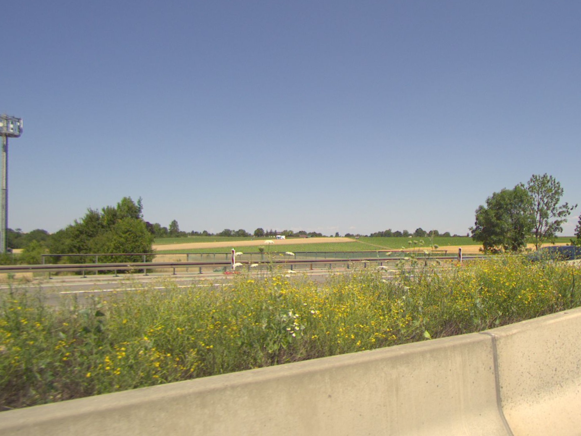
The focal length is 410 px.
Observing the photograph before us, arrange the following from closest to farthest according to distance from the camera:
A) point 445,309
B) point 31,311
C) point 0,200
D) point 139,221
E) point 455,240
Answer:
point 445,309 → point 31,311 → point 455,240 → point 139,221 → point 0,200

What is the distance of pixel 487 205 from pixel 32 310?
1428 inches

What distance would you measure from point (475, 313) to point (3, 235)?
287ft

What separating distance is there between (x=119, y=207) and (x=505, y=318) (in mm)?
40181

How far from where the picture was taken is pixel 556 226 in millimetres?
39602

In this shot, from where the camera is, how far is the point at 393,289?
3826mm

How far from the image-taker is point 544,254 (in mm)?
5195

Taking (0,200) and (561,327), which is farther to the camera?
(0,200)

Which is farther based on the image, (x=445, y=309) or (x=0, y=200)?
(x=0, y=200)

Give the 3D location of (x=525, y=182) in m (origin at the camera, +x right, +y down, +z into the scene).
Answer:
(23.56, -3.42, 39.36)

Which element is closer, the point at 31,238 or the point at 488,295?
the point at 488,295

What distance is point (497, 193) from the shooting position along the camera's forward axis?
1505 inches

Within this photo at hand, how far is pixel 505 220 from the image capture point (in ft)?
118

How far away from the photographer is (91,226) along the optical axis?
3968cm

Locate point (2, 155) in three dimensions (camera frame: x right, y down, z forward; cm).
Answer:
(-4811, -1000, 7552)

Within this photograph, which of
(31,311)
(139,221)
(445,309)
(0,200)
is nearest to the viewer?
(445,309)

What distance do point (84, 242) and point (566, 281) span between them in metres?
40.6

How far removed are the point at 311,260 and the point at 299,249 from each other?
1.36 metres

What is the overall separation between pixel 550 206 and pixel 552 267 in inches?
1640

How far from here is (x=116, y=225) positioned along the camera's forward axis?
35835 millimetres

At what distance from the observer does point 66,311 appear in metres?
9.41

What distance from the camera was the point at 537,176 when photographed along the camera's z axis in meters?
38.5

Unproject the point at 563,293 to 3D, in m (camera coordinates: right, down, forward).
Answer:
(2.84, 0.75, 4.01)
